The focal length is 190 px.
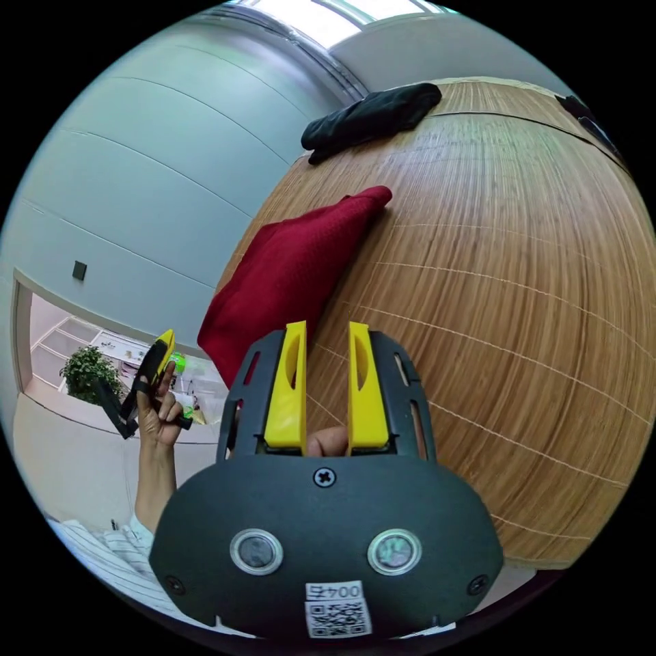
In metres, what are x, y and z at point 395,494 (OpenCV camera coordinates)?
(0.019, 0.046, 0.040)

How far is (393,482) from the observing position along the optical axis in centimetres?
4.3

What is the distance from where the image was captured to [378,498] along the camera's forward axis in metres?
0.039

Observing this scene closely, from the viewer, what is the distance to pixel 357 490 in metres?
0.042

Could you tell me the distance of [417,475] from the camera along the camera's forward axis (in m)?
0.044

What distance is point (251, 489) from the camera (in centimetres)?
4.1

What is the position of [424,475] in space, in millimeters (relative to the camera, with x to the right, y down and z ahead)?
(29, 44, 44)

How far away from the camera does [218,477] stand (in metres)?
0.043

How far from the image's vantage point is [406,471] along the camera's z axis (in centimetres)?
4.5

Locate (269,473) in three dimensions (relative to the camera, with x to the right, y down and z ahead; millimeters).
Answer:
(-17, 42, 46)

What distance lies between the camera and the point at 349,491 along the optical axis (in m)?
0.042

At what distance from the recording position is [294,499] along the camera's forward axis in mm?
40
